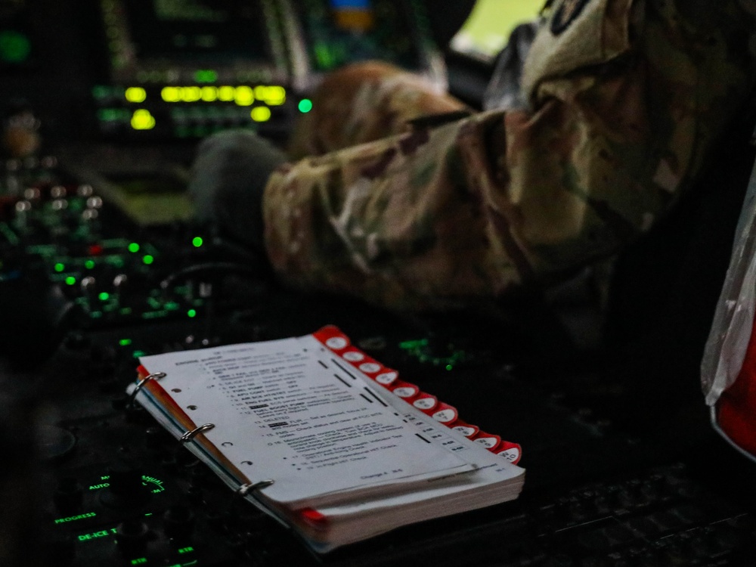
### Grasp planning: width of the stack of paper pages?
4.9 in

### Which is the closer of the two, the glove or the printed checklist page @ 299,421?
the printed checklist page

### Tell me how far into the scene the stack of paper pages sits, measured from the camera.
31.9 in

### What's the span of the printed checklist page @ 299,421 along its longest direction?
8.6 in

